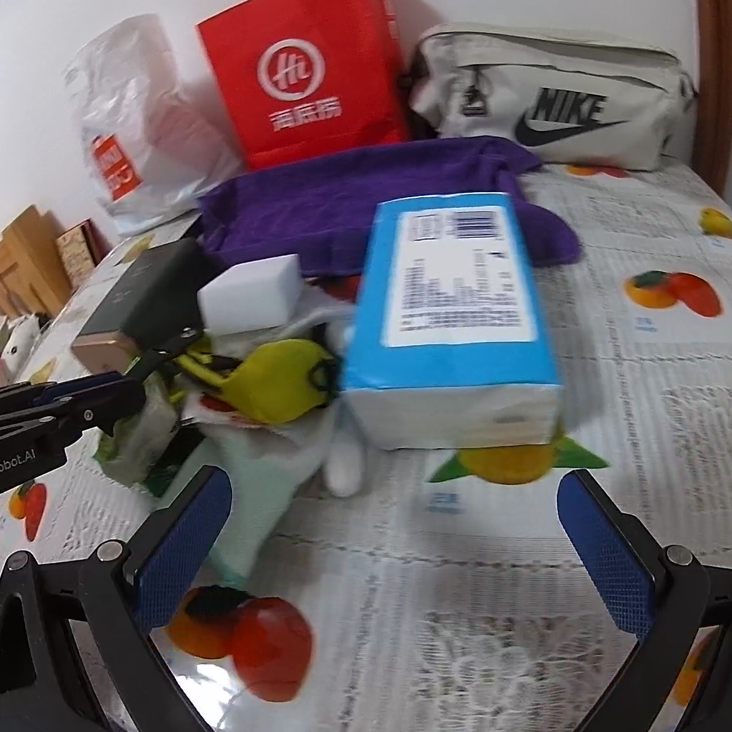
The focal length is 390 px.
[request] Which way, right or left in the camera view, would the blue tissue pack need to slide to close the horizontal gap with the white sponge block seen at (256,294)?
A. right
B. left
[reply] B
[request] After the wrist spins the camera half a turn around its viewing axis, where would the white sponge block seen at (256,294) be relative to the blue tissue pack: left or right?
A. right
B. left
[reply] A
